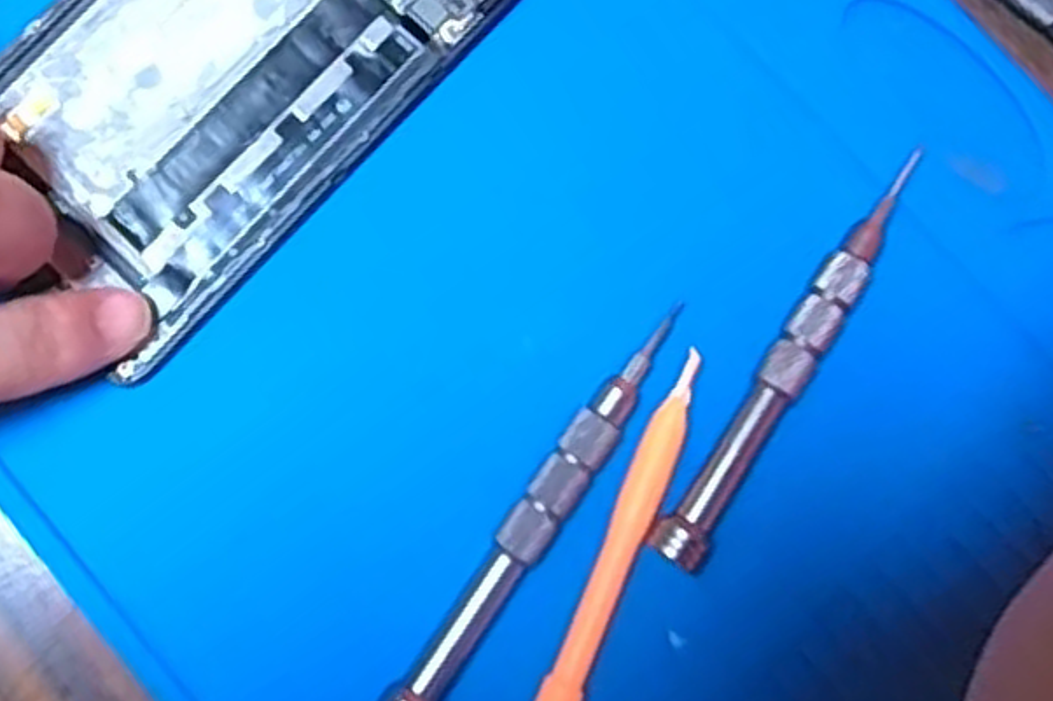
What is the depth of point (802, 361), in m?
0.238
